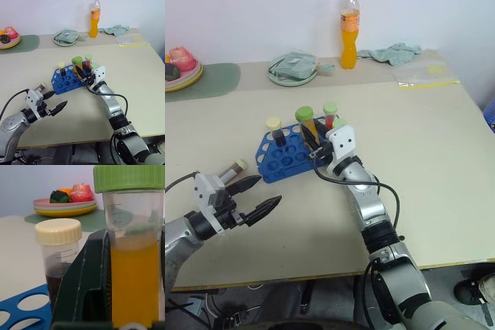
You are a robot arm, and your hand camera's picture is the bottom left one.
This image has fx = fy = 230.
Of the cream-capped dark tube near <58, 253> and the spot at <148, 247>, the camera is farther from the cream-capped dark tube near <58, 253>.
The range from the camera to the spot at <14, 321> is 17 cm.
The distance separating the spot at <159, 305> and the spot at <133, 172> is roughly 6 cm.
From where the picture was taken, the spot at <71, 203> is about 67 cm away.
